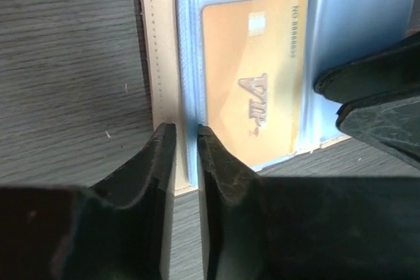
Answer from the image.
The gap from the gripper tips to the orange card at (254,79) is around 0.043 metres.
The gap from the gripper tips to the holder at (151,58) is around 0.037 metres.
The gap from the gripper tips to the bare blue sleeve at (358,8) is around 0.113 metres.
